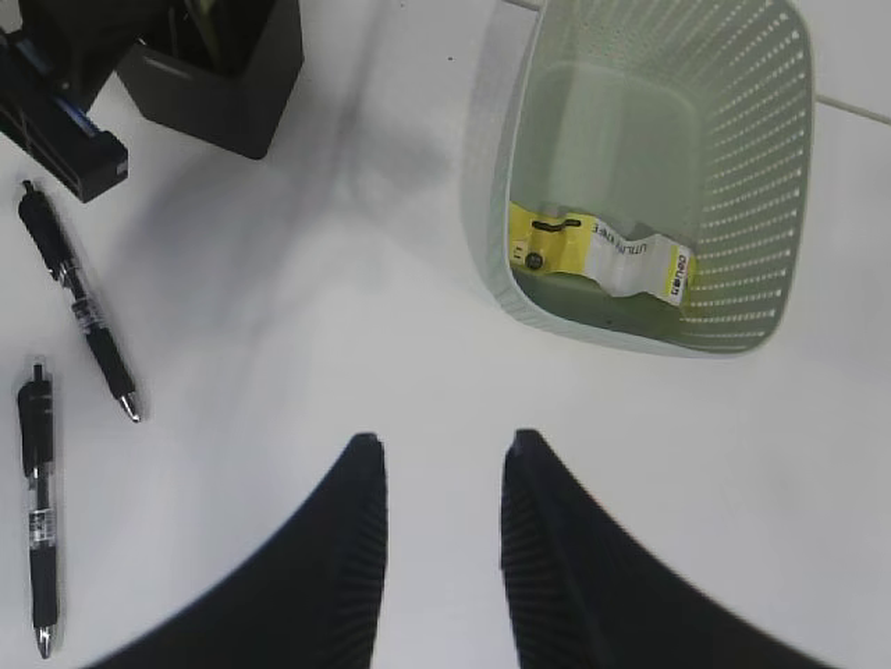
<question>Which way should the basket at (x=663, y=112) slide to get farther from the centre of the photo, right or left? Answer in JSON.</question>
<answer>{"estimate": "right"}</answer>
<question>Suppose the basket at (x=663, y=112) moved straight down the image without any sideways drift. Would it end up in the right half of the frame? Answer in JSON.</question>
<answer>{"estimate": "yes"}</answer>
